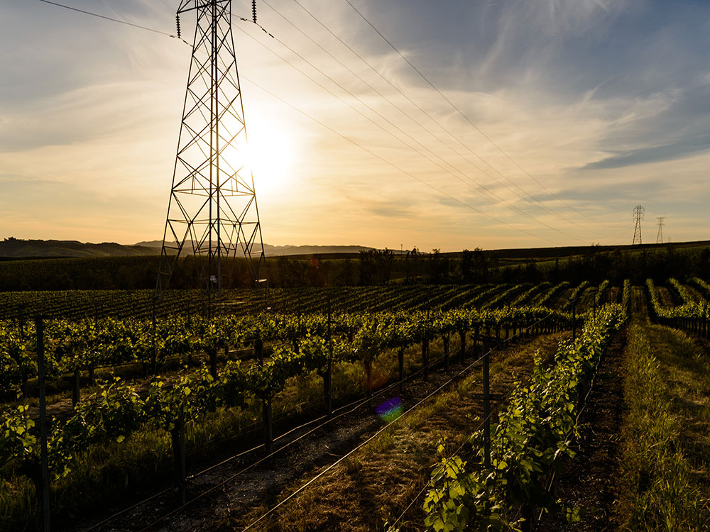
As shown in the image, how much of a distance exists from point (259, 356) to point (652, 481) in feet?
26.9

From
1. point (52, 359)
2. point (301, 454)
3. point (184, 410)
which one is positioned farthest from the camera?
point (52, 359)

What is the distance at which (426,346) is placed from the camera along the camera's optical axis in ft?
57.7

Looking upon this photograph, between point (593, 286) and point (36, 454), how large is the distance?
8524 cm

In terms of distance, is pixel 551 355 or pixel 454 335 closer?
pixel 551 355

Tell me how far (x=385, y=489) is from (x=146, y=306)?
155 feet

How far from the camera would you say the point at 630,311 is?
1982 inches

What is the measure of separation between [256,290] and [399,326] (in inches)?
2103

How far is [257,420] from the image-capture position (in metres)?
11.0

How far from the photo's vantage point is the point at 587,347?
34.8 ft

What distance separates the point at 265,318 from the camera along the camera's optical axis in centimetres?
2252

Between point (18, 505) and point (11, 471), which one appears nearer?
point (18, 505)

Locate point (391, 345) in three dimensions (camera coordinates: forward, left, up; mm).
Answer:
(15531, -1407, -3073)

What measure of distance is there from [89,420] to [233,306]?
44220 millimetres

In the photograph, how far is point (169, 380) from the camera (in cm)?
1541

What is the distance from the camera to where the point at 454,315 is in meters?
22.2

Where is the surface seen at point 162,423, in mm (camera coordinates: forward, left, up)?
(8172, 3887, -3197)

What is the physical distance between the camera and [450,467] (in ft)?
12.7

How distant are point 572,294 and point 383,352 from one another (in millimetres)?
54495

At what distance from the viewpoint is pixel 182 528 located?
21.8 feet

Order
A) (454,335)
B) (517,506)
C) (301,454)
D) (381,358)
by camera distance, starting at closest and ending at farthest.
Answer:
1. (517,506)
2. (301,454)
3. (381,358)
4. (454,335)

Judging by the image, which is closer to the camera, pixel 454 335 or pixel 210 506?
pixel 210 506

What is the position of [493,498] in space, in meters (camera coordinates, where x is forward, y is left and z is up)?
(3.95, -1.36, -2.28)
